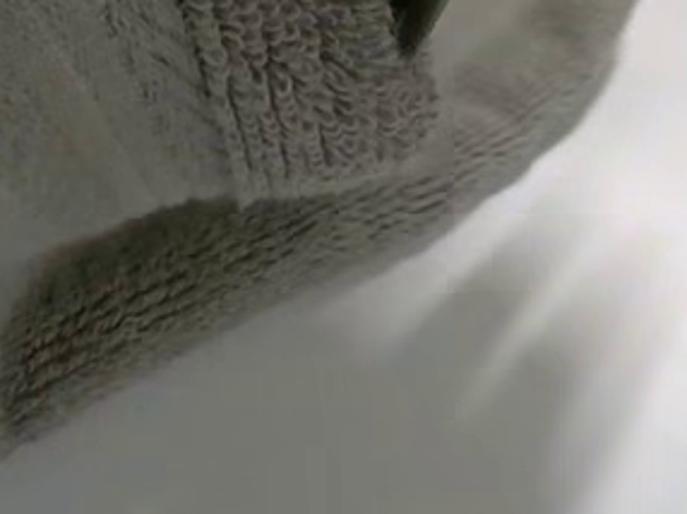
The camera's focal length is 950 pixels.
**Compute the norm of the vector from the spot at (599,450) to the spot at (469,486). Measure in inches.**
Somewhere around 1.7in.

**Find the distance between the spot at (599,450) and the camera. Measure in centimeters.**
About 27.3cm.

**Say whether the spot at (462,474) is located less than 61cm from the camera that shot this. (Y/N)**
Y

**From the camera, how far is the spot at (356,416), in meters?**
About 0.260m from the camera.

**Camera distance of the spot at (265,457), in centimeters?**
I'd say 24.2cm.

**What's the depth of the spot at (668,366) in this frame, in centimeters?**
About 30.2cm from the camera.

